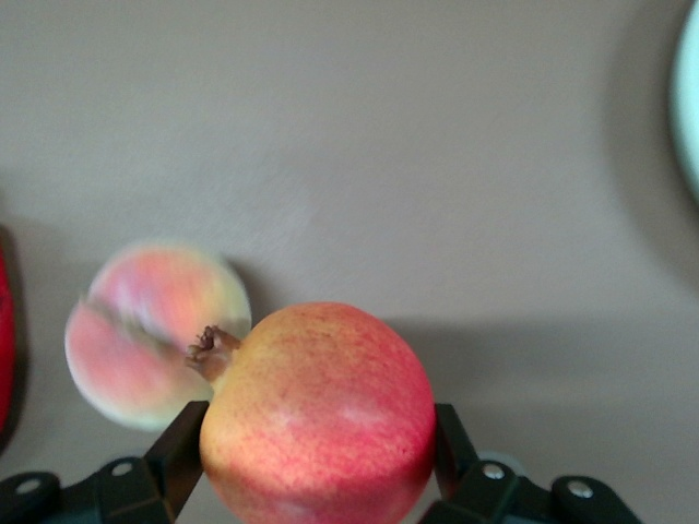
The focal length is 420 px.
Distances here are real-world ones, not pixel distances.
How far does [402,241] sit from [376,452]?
135mm

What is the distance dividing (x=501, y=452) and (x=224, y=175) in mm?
215

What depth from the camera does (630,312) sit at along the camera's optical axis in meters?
0.226

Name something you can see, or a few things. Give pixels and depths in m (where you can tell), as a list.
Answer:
- peach (143, 333): 0.167 m
- deep red fruit (316, 415): 0.114 m
- mint green plate (691, 97)

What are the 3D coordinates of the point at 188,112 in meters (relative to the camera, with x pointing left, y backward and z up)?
(0.093, -0.239, 0.086)

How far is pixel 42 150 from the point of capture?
24.0 centimetres

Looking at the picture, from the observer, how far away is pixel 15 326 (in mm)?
235

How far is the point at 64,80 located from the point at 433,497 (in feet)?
1.027

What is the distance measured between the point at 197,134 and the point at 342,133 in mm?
82

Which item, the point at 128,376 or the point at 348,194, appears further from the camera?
the point at 348,194

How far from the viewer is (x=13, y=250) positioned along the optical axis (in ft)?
0.779

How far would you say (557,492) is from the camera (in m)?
0.098

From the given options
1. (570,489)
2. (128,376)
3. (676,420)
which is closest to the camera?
(570,489)

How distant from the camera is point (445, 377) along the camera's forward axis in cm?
22.9

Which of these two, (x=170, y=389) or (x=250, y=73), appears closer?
(x=170, y=389)

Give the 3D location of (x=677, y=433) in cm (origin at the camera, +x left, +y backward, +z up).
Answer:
(-17.3, -22.2, -9.0)

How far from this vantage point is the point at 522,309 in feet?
0.749

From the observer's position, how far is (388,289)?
0.759 feet
